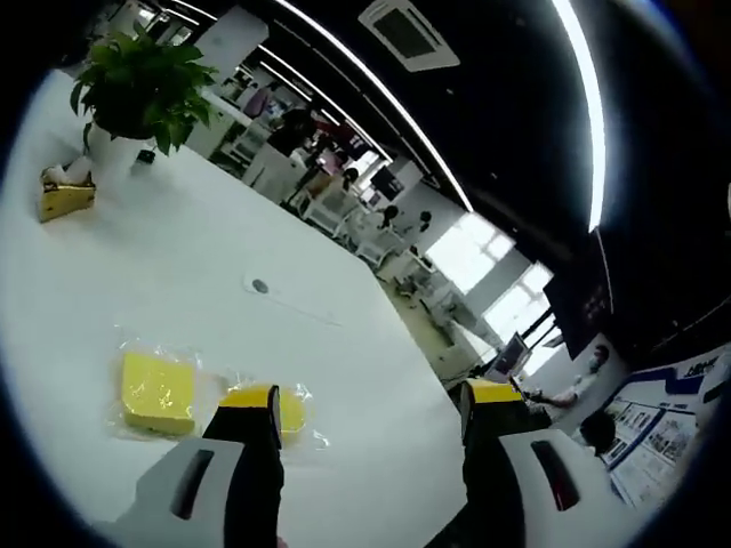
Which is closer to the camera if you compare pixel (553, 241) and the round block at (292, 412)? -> round block at (292, 412)
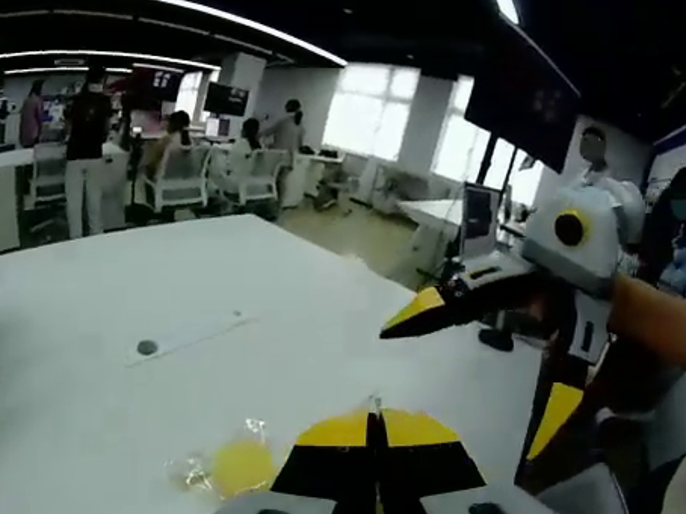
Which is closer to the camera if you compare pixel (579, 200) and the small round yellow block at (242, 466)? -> pixel (579, 200)
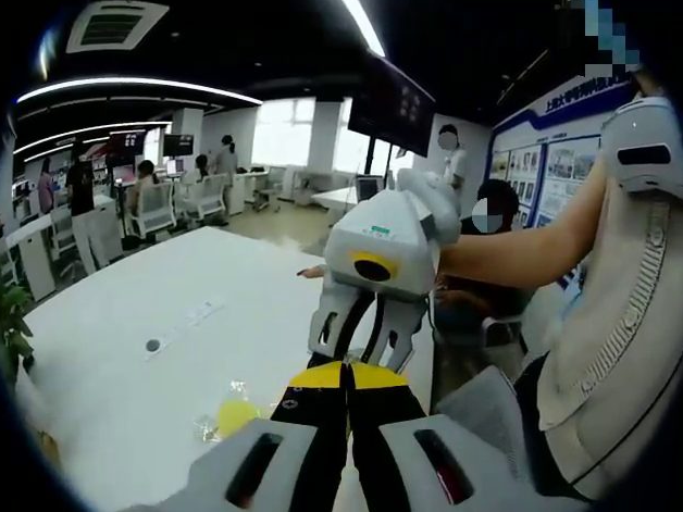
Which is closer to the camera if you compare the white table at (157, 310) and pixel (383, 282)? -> pixel (383, 282)
